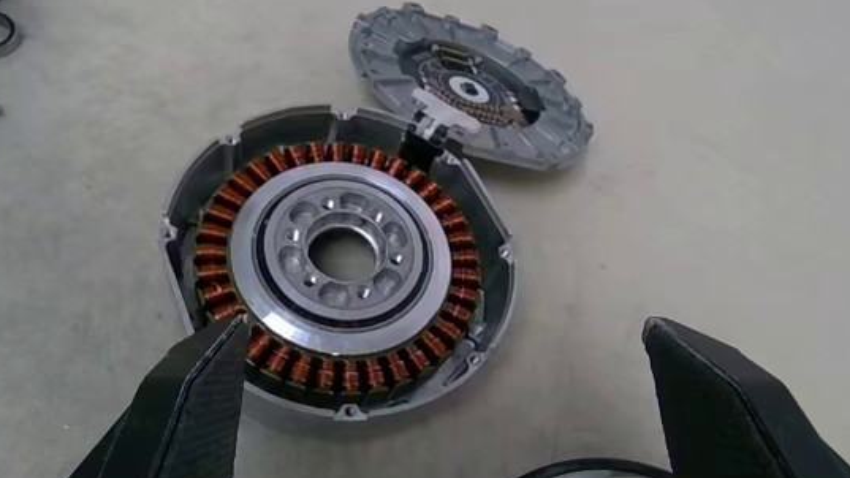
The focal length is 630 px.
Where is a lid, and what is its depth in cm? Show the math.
Location: (420, 57)
Edge pixels: (357, 20), (582, 149)
Span in pixels = √((582 - 357)² + (149 - 20)²) = 259 px
Actual span ≈ 7.8 cm
Distance = focal length · actual span / span in pixels = 630 · 7.8 / 259 = 19.0 cm
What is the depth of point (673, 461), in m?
0.094
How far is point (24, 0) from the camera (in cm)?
19.4
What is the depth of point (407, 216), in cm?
14.9
